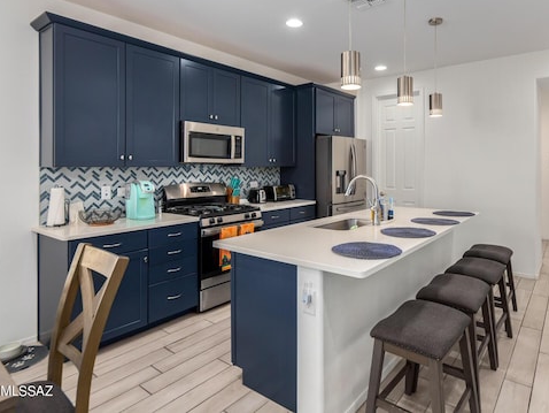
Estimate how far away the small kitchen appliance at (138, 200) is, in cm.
306.6
